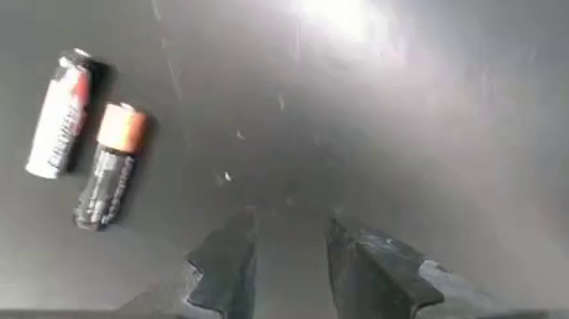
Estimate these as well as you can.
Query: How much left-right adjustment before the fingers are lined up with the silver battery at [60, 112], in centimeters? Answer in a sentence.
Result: Lining my fingers up with the silver battery at [60, 112] takes a sideways move of 8.2 cm to the left.
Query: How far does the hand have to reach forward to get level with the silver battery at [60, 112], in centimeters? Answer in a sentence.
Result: Measured along the approach axis, the fingertips are short of the silver battery at [60, 112] by 6.1 cm.
